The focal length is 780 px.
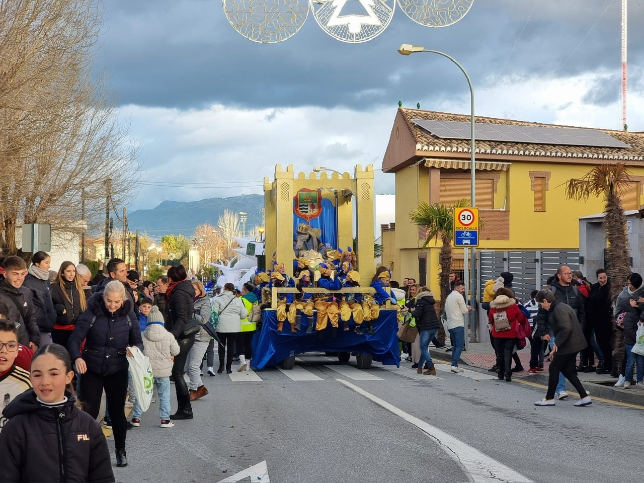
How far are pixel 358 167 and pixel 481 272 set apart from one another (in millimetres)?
10120

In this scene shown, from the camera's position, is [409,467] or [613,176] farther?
[613,176]

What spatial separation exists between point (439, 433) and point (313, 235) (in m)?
9.40

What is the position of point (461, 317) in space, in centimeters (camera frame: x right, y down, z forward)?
(280, 153, 1568)

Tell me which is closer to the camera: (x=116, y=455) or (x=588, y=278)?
(x=116, y=455)

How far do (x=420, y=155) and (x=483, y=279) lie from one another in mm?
8557

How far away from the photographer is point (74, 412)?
3.93 meters

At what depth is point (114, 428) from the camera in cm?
734

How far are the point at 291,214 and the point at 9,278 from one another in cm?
923

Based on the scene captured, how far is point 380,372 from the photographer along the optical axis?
15719 mm

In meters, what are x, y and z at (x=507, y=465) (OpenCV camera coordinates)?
(1.68, 2.03, 7.09)

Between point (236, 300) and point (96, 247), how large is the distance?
1283 inches

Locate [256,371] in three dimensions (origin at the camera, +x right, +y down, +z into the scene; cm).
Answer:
(-132, 264, 1588)

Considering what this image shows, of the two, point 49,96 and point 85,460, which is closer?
point 85,460

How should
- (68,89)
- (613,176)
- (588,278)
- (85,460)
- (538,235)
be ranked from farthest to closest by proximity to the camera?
1. (538,235)
2. (68,89)
3. (588,278)
4. (613,176)
5. (85,460)

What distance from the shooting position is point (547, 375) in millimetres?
14062

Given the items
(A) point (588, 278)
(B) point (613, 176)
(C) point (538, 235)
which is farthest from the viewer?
(C) point (538, 235)

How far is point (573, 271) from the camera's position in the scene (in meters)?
16.5

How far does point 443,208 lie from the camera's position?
23.3 m

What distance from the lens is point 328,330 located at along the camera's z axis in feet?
51.1

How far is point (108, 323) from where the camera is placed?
24.6 feet

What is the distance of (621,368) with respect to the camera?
497 inches

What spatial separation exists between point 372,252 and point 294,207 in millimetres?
2235
